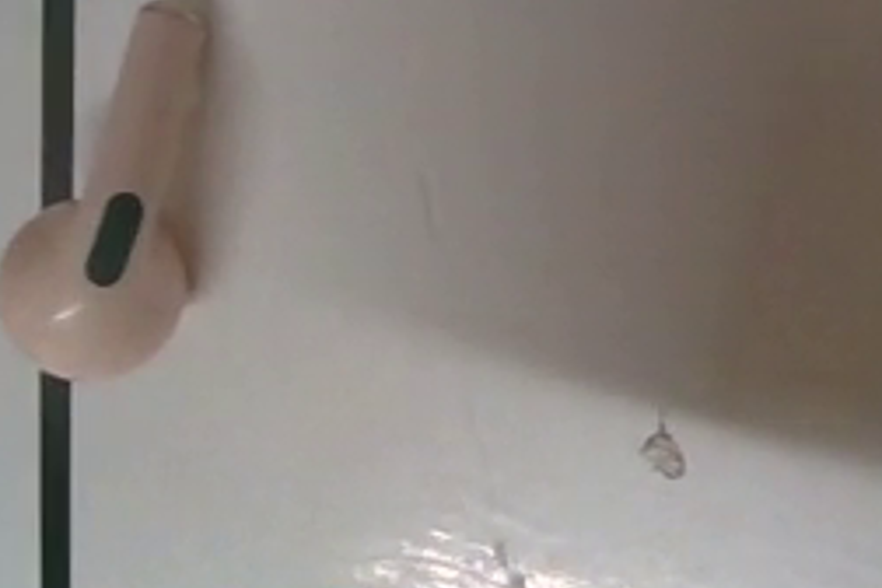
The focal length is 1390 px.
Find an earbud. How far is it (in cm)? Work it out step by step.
Position in the image: (92, 278)
Opposite edges: (45, 369), (197, 98)
Apparent size = √((197 − 45)² + (369 − 98)²) = 311 px
True size ≈ 2.6 cm
Distance = focal length × true size / apparent size = 1390 × 2.6 / 311 = 11.6 cm
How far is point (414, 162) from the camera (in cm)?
11.6
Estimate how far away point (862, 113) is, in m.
0.102
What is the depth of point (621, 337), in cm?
11.2
